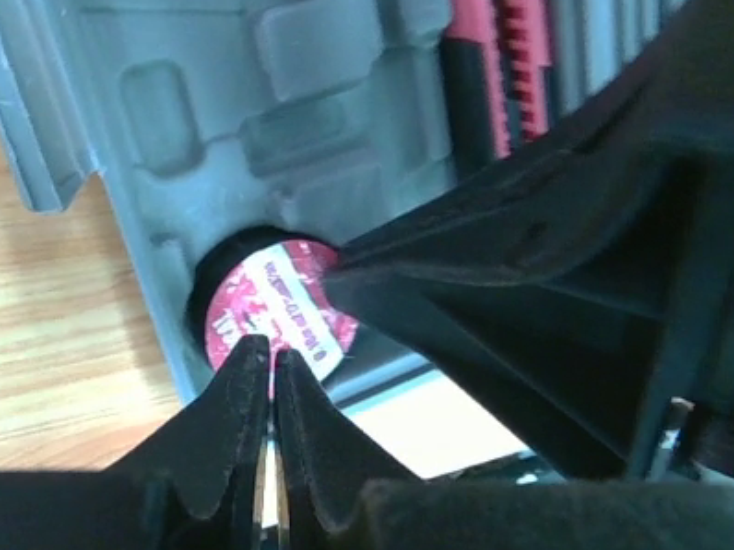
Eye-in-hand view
how far ahead along the gripper direction is the moulded plastic tool case @ 216,19
Spell it out.
Six centimetres

Please say if the moulded plastic tool case @ 216,19 is on the left or right of the tool.
Left

